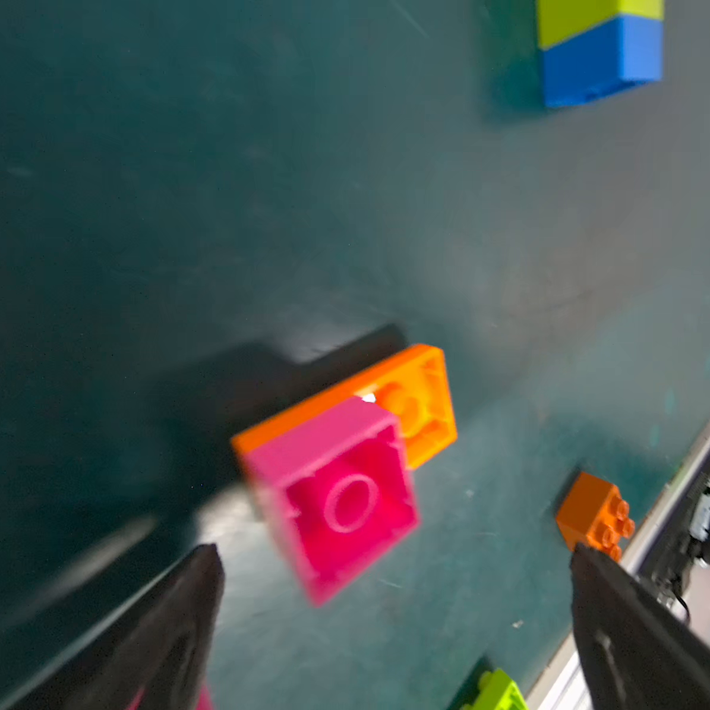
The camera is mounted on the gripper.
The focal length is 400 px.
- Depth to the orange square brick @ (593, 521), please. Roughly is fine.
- approx. 0.20 m
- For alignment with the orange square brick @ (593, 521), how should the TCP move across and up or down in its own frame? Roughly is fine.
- right by 0.10 m and down by 0.07 m
